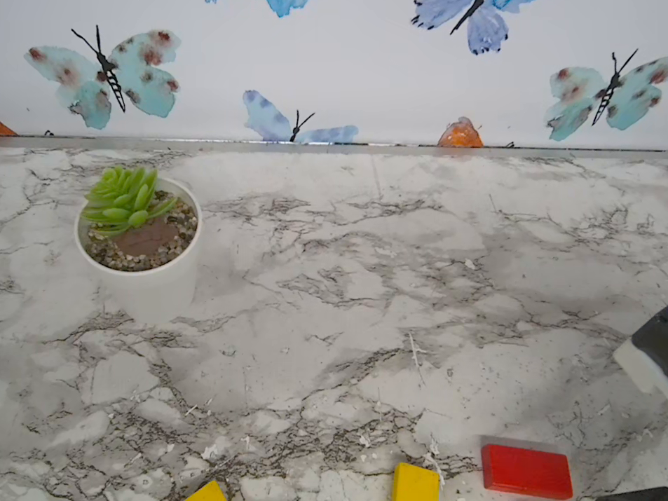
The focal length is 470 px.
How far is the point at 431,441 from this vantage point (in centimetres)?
37.3

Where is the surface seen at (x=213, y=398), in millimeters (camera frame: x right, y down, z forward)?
(-97, 111, 359)

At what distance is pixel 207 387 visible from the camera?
1.190 ft

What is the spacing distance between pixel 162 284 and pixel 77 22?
0.27m

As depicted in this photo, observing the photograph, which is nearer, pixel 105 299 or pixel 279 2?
pixel 105 299

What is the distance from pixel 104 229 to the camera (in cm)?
32.7

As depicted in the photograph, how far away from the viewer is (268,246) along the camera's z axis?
1.488ft

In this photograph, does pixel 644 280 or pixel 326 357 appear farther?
pixel 644 280

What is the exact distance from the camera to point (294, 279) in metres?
0.44

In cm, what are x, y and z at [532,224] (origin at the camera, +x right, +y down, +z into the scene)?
(20.5, -2.3, 53.1)

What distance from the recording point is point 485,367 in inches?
16.53

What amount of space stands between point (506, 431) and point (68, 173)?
46.6 centimetres

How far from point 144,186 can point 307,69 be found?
248 mm

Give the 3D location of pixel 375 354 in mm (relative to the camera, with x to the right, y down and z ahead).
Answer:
(34, 86, 407)

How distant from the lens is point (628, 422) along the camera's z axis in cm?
41.5

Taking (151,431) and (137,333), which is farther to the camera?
(137,333)

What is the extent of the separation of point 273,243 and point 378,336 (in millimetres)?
131

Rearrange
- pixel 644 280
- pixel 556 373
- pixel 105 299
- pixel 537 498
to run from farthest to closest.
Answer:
pixel 644 280 → pixel 556 373 → pixel 105 299 → pixel 537 498

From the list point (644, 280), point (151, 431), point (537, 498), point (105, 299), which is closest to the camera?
point (151, 431)

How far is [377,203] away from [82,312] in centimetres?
30.6

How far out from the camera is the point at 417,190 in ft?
1.75

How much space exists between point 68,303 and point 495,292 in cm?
39.1

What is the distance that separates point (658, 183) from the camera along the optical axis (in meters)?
0.60
